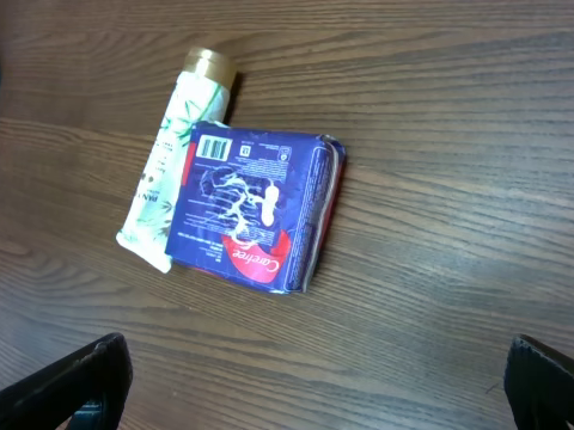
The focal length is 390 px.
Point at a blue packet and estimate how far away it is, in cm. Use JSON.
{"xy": [262, 174], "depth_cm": 29.4}
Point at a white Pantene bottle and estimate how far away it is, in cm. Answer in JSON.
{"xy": [197, 102], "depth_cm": 34.8}
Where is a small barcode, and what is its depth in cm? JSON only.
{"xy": [214, 145], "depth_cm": 31.4}
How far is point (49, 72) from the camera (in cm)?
51.4
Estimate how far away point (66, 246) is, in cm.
46.1
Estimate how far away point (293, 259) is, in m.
0.282
